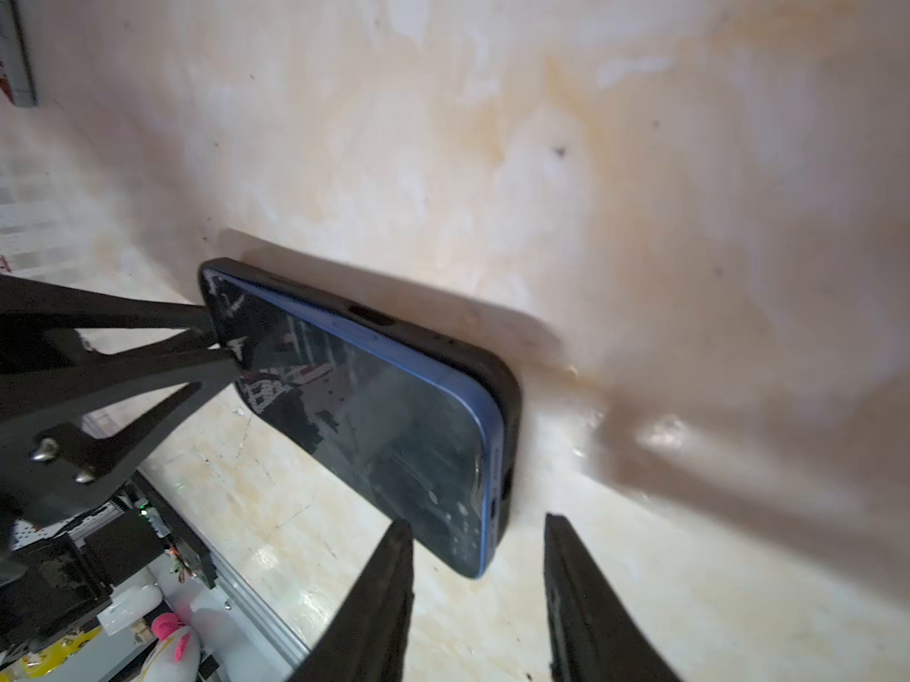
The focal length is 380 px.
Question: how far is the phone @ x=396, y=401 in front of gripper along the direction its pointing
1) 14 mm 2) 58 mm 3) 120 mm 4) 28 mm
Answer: 4

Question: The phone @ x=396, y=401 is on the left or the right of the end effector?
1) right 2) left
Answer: 2

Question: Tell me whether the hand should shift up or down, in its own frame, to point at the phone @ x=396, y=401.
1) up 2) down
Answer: 1

